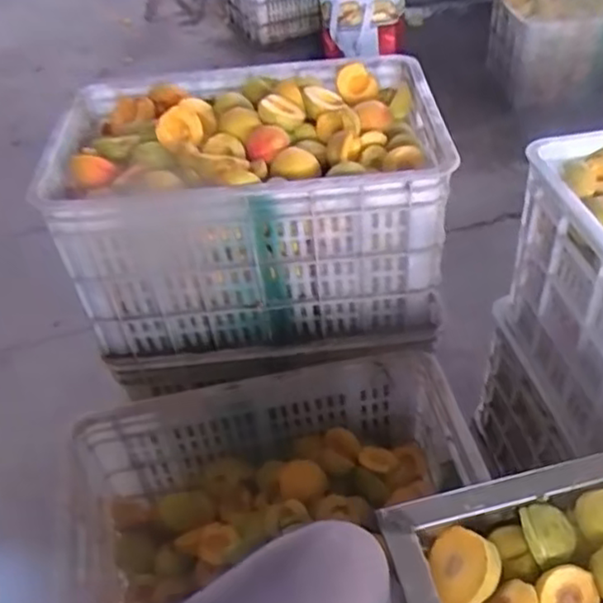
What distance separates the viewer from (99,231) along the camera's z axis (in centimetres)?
82.5

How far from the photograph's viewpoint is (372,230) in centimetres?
85.1

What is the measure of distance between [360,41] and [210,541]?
1599 millimetres

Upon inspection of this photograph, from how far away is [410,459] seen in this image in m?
0.987

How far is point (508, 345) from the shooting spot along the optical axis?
39.30 inches

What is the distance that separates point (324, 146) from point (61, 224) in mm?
348

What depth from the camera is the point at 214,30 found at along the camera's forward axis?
2574mm

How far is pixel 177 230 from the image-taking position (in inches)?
33.39

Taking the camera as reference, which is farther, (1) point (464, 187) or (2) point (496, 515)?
(1) point (464, 187)

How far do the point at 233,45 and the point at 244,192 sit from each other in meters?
1.921

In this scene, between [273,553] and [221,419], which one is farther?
[221,419]

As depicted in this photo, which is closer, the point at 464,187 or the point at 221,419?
the point at 221,419

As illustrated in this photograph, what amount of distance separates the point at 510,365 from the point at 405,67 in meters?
0.479

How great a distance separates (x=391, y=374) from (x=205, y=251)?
0.313 meters

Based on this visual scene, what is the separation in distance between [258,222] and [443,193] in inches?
9.22

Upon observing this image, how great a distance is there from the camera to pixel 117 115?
3.342ft

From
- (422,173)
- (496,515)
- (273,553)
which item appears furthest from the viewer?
(422,173)

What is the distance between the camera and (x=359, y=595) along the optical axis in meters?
0.481

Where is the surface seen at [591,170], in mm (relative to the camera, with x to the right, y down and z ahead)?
(356, -160, 805)

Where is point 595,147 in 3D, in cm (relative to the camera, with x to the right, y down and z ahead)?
(37.2, -19.4, 83.3)

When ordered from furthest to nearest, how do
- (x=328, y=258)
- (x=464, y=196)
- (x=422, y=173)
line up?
(x=464, y=196) > (x=328, y=258) > (x=422, y=173)

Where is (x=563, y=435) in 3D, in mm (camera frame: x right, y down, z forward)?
(355, 181, 858)

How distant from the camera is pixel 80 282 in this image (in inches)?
34.61
